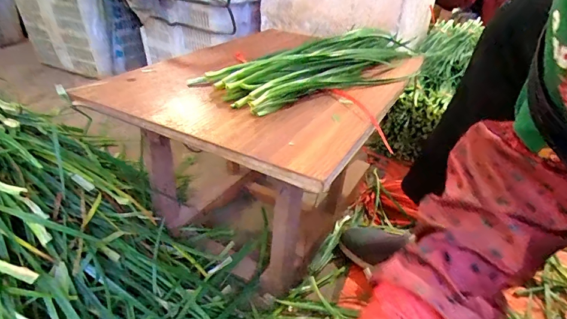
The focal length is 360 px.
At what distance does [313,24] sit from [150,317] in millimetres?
766

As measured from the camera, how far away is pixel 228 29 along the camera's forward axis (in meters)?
1.096

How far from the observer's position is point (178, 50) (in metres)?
1.154

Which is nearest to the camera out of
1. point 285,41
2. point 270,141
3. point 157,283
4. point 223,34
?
point 270,141

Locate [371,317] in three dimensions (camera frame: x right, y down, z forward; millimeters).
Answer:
(72, 129, 289)

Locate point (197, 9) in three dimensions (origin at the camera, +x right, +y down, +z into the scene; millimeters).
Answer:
(-242, -420, 998)

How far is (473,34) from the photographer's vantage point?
1202mm

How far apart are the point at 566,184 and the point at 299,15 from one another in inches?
30.87

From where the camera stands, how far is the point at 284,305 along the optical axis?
548 mm

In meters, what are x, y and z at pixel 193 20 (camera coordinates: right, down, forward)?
(-0.265, -0.408, 1.043)

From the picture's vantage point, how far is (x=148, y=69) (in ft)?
1.831

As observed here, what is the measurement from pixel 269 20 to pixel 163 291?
767mm

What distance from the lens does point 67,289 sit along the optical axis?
1.317ft

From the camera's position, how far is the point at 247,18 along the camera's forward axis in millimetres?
1015

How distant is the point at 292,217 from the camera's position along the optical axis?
1.545 ft

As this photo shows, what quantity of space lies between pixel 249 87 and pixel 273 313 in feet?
1.092

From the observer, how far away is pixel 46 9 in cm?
109.2

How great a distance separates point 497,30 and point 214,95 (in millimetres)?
367

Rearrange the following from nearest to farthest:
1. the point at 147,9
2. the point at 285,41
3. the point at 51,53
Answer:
the point at 285,41 < the point at 147,9 < the point at 51,53

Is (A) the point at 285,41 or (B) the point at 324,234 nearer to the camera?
(B) the point at 324,234

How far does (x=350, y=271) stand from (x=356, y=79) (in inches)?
12.76

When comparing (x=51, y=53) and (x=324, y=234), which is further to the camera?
(x=51, y=53)
